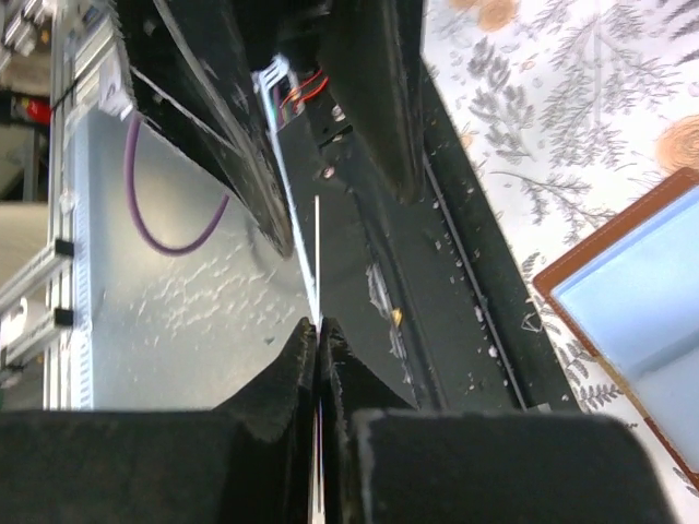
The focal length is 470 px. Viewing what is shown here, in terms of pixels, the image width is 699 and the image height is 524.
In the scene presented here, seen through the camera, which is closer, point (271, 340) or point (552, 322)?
point (552, 322)

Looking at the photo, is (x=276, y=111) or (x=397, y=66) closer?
(x=397, y=66)

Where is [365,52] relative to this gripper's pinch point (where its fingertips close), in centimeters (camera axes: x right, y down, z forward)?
(1.5, -9.3, 1.7)

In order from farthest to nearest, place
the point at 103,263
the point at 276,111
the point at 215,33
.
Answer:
the point at 103,263
the point at 276,111
the point at 215,33

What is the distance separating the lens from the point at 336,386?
87 mm

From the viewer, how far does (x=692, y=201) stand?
259 millimetres

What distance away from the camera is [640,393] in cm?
24.7

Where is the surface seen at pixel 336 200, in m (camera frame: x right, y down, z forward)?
(-0.011, -0.052, 0.401)

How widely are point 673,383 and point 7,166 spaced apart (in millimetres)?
3271

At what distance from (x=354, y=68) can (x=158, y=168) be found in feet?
1.53

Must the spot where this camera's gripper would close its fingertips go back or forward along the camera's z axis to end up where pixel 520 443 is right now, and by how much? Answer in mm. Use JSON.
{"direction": "back", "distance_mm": 116}

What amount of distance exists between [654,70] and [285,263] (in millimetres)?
295

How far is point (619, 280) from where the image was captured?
270 millimetres

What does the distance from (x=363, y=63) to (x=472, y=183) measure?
19.4 cm

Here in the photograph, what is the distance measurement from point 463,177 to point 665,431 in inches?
7.83

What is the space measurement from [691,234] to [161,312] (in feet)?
1.52

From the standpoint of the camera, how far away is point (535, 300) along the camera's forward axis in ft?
0.99

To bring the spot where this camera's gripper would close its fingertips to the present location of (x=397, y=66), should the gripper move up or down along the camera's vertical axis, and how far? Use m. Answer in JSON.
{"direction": "up", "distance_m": 0.084}

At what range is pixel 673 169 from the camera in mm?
277

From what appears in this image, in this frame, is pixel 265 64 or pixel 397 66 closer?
pixel 397 66

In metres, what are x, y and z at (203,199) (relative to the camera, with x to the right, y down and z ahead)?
(-0.160, -0.069, 0.508)

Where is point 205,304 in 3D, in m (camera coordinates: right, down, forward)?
(-0.145, 0.042, 0.467)

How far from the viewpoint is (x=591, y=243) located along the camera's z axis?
28.6 centimetres

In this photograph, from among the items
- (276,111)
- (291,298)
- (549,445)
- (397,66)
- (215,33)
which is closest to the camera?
(549,445)

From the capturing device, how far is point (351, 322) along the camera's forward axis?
366 mm

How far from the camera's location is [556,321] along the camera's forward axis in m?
0.29

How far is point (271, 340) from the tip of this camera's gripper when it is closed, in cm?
26.8
